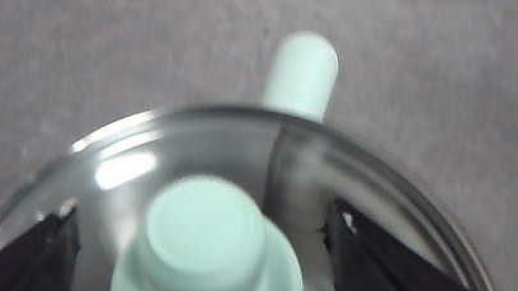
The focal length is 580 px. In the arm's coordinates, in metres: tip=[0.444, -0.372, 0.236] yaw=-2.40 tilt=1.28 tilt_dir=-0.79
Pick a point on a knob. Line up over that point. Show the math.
Knob: pixel (207, 278)
Spot straight below the gripper: (216, 262)
Gap right in the picture ≈ -0.003 m
Gap up in the picture ≈ -0.003 m
Picture right, in the arm's axes = (cos(yaw), sin(yaw)) = (cos(-2.40), sin(-2.40)) = (-0.737, -0.675)
Picture up, in the arm's axes = (-sin(yaw), cos(yaw)) = (0.675, -0.737)
Move = gap right · picture right + gap up · picture up = -0.003 · (-0.737, -0.675) + (-0.003) · (0.675, -0.737) = (0.000, 0.004) m
New position = tip + move = (0.444, -0.372) + (0.000, 0.004) = (0.444, -0.368) m
Distance to move = √(0.000² + 0.004²) = 0.004 m
Lined up to begin with (within 0.02 m)? 0.004 < 0.02, so yes
